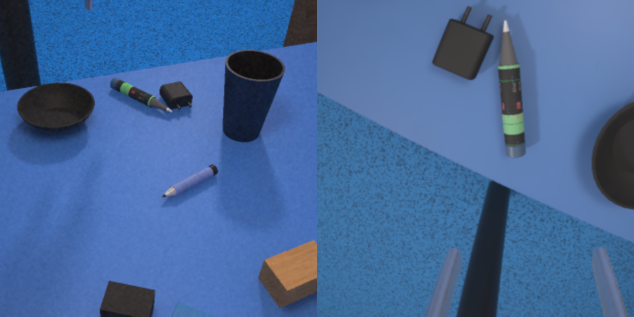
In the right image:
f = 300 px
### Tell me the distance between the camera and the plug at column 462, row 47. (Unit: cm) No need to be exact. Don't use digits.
twenty-three centimetres

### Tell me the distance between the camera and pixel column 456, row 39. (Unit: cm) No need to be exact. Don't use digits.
twenty-three centimetres

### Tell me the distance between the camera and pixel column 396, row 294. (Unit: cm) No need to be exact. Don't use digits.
one hundred fifty-three centimetres

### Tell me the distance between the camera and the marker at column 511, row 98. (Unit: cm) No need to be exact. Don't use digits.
twenty-four centimetres

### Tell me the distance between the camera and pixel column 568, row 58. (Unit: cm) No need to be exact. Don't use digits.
twenty-four centimetres

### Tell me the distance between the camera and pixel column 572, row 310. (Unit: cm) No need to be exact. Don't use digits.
one hundred thirty-seven centimetres

